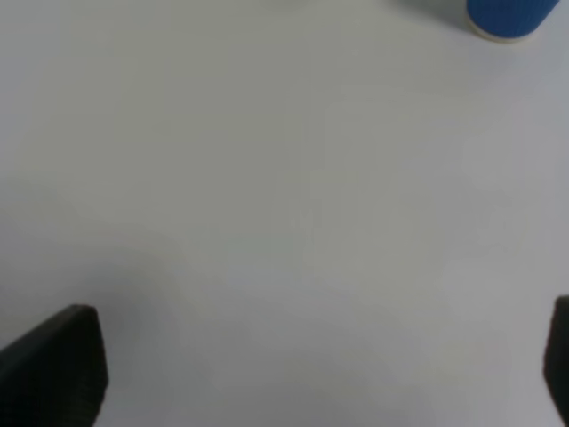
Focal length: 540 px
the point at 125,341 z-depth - 0.292 metres
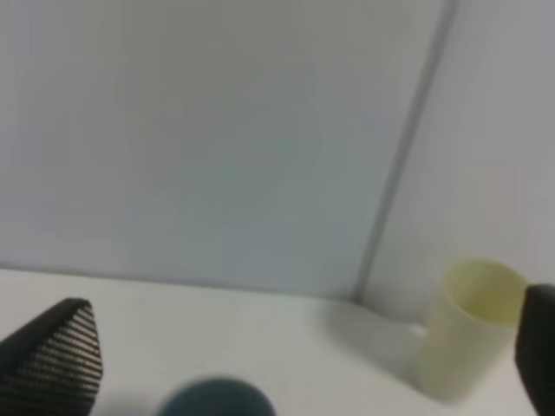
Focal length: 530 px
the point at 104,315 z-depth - 0.483 metres
